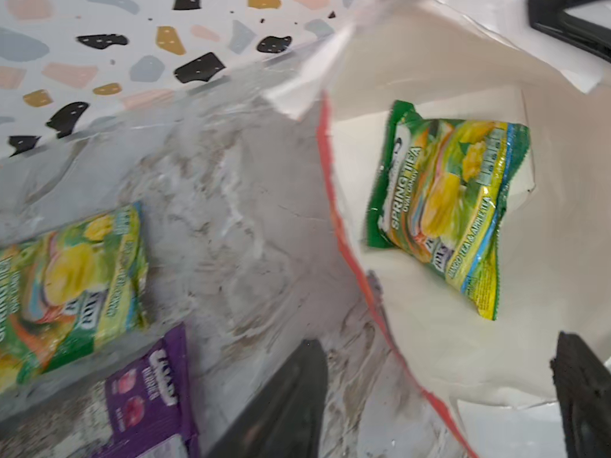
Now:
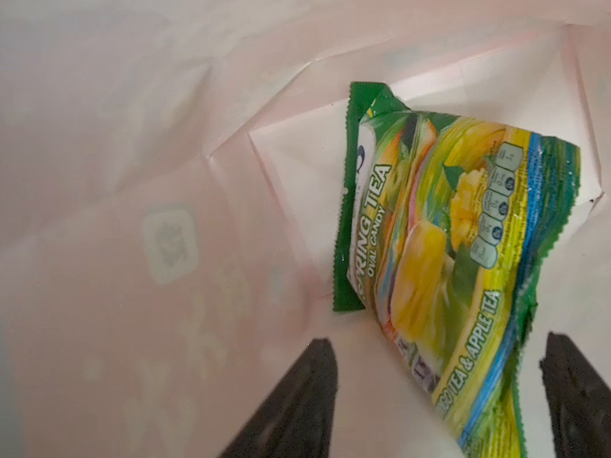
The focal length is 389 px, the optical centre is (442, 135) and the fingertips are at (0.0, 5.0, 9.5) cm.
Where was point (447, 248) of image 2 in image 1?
[461, 182]
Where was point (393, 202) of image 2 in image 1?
[424, 166]
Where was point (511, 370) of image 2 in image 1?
[494, 236]
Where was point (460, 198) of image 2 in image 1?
[468, 157]
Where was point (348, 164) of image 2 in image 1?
[385, 150]
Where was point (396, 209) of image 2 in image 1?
[426, 169]
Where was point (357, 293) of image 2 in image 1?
[387, 231]
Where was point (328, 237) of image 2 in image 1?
[363, 200]
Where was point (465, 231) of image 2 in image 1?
[472, 172]
